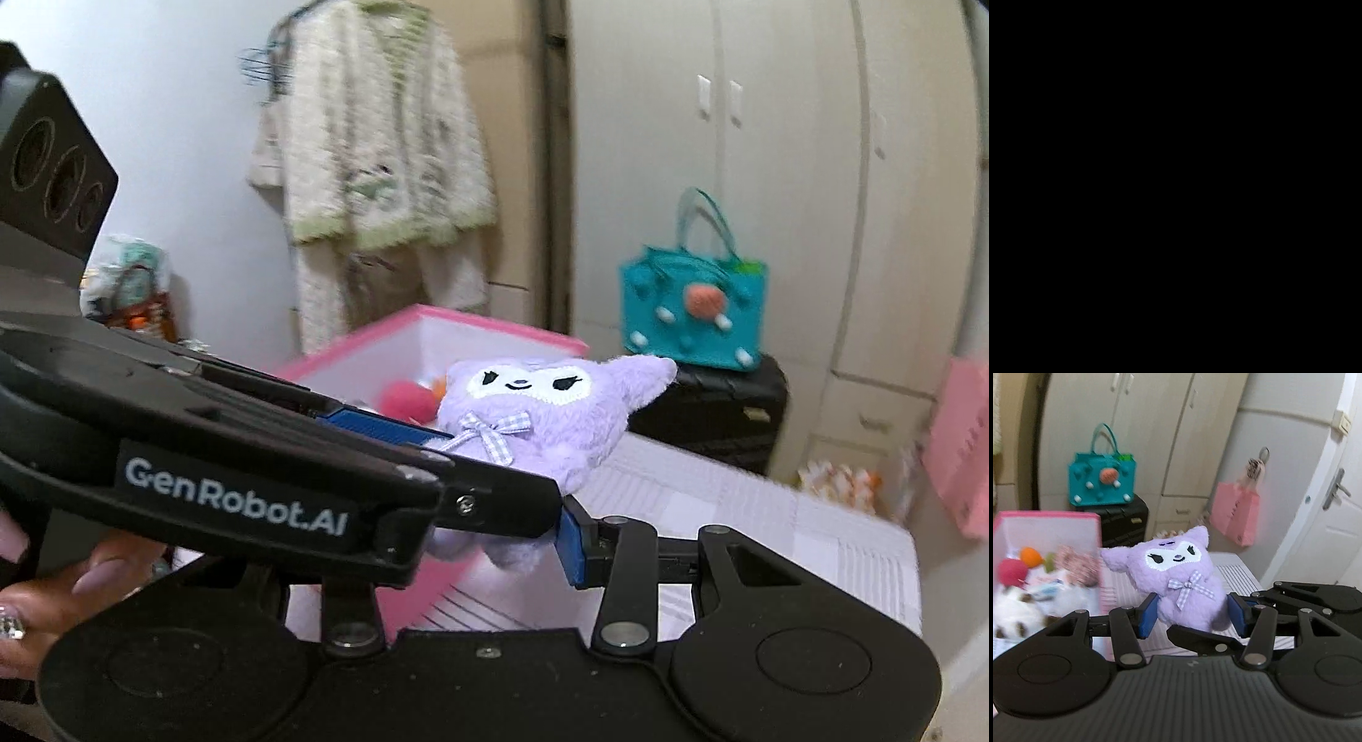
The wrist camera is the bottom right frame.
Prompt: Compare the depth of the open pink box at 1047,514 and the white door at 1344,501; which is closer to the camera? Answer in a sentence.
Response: The open pink box sits closer.

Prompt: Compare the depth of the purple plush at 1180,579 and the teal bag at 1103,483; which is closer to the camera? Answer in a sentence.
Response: The purple plush sits closer.

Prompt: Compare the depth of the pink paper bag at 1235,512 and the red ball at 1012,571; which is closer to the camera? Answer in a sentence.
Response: The red ball sits closer.

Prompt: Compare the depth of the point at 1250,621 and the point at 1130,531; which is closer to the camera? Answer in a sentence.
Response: The point at 1250,621 sits closer.

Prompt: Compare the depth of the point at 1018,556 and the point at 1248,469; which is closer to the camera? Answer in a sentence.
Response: The point at 1018,556 sits closer.

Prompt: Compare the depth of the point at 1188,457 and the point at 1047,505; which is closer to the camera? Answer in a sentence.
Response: The point at 1047,505 sits closer.

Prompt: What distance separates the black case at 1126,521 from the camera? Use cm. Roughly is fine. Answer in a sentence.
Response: It's roughly 96 centimeters from the lens.

